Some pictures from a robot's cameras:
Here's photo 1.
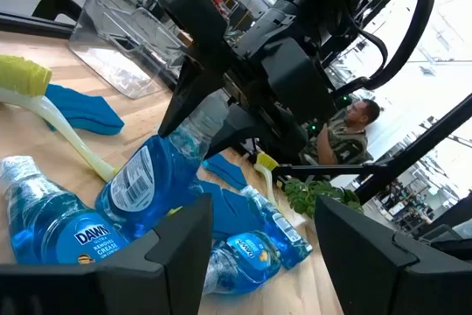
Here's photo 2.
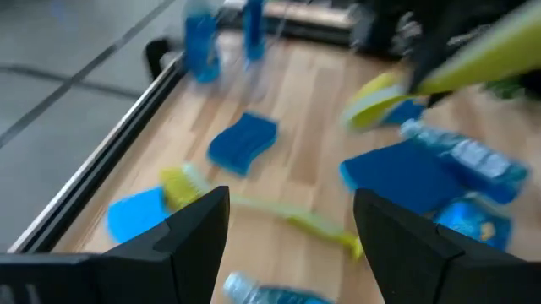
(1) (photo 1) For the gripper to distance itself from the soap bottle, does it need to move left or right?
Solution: right
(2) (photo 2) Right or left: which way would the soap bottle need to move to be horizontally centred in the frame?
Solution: left
